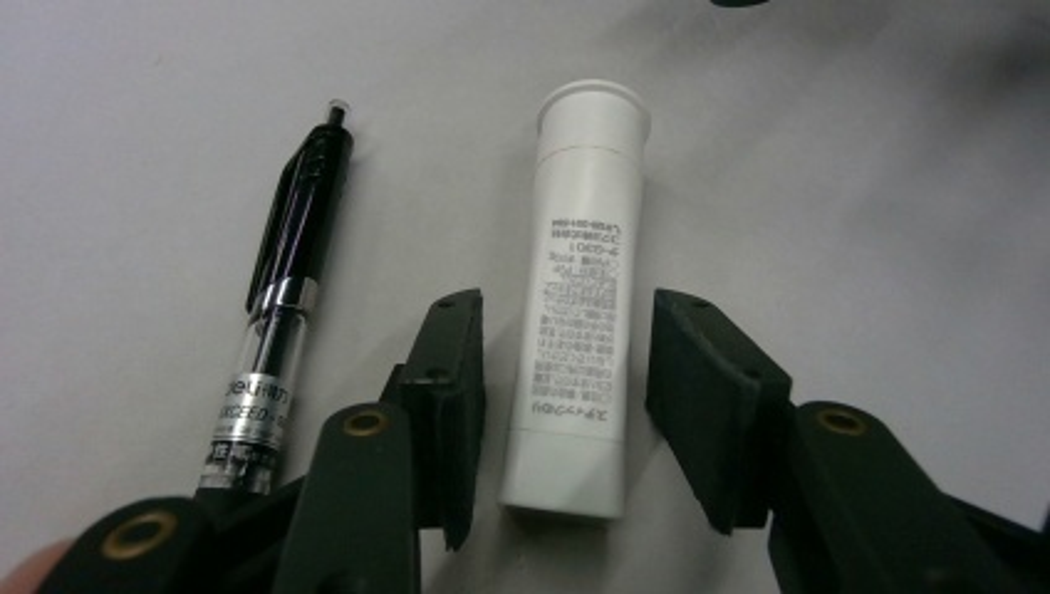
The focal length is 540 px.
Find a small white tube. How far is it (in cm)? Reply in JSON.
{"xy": [563, 473], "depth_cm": 8.4}
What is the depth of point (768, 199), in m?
0.138
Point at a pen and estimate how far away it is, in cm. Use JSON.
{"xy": [283, 290], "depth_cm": 11.2}
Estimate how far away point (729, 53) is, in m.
0.166
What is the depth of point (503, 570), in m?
0.096
